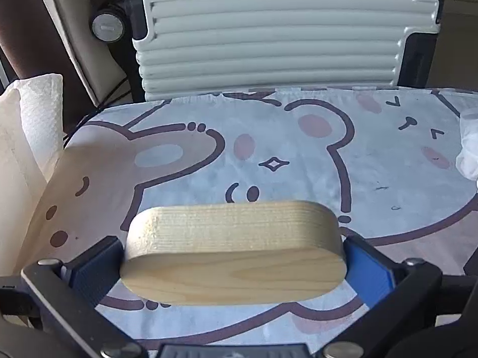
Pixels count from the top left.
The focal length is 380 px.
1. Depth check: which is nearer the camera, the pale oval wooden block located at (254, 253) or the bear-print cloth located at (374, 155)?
The pale oval wooden block
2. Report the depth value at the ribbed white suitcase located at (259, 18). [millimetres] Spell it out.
Five hundred seven millimetres
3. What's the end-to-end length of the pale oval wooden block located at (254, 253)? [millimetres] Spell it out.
Seventy-eight millimetres
